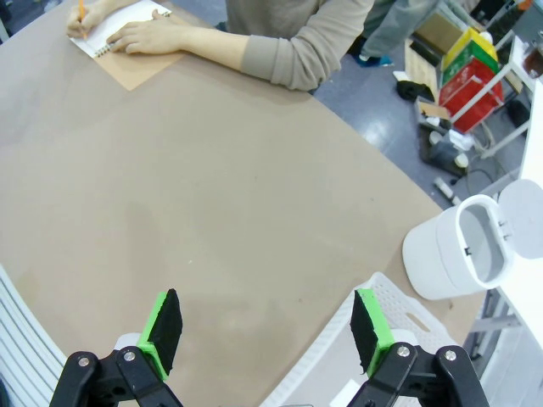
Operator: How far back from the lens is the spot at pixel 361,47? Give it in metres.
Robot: approx. 1.83 m
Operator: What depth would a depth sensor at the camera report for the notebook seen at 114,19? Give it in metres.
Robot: approx. 0.53 m
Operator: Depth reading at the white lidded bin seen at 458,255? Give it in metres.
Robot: approx. 0.35 m
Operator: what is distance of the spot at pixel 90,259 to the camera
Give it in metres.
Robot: approx. 0.38 m
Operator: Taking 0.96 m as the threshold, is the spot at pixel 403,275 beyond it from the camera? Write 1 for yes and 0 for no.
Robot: 0
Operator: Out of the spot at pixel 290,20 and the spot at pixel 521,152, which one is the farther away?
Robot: the spot at pixel 521,152
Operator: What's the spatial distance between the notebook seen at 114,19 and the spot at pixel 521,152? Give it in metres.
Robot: approx. 2.96 m
